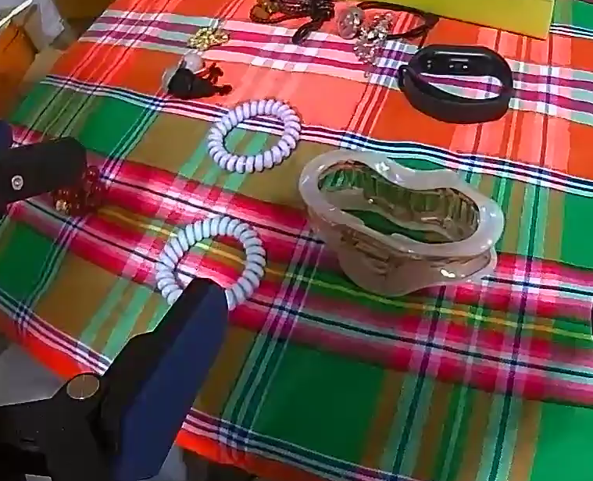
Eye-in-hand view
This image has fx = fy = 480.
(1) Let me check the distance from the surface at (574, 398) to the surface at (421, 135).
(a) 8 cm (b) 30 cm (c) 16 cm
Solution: c
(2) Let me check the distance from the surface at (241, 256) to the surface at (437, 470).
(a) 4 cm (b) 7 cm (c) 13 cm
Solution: c
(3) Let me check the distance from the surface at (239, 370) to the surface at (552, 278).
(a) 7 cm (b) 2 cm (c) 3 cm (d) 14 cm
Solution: d
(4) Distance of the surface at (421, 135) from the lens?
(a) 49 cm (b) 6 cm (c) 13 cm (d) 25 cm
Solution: d
